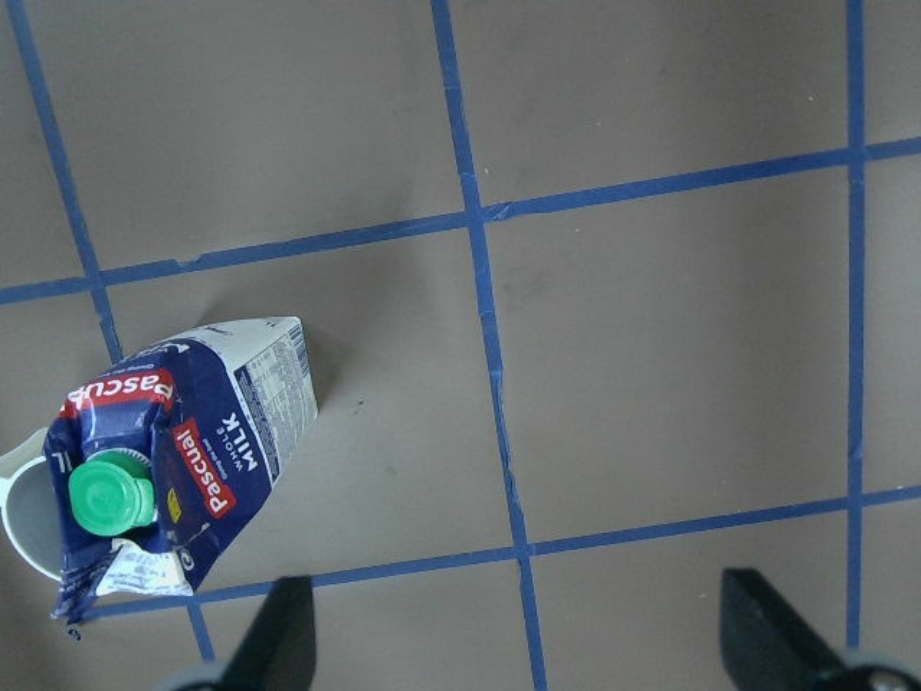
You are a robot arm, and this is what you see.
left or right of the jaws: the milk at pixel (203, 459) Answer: left
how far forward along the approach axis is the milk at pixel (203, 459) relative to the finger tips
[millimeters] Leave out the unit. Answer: 131
